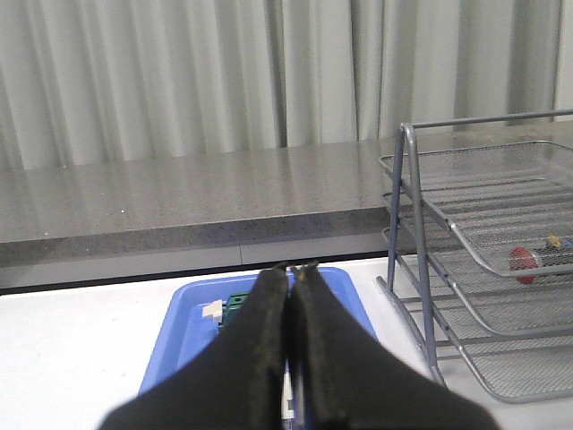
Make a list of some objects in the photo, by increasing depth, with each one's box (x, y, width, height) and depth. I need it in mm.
- red object: [509, 246, 29, 38], 423 mm
- green plastic part: [218, 292, 31, 38], 575 mm
- white plastic part: [202, 299, 21, 24], 575 mm
- blue tray: [140, 267, 235, 127], 594 mm

